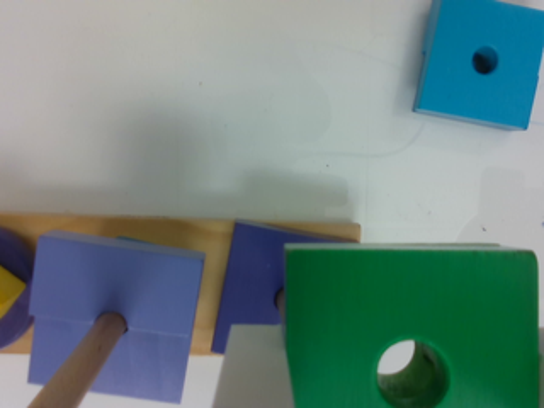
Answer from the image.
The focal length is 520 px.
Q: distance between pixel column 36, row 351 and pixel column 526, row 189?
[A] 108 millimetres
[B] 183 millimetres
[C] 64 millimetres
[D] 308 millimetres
[D] 308 millimetres
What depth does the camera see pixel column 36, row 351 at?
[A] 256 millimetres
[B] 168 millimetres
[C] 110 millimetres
[A] 256 millimetres
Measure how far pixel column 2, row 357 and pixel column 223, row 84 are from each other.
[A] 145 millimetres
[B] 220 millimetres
[B] 220 millimetres
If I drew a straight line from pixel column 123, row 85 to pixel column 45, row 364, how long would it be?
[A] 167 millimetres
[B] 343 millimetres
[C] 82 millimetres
[A] 167 millimetres
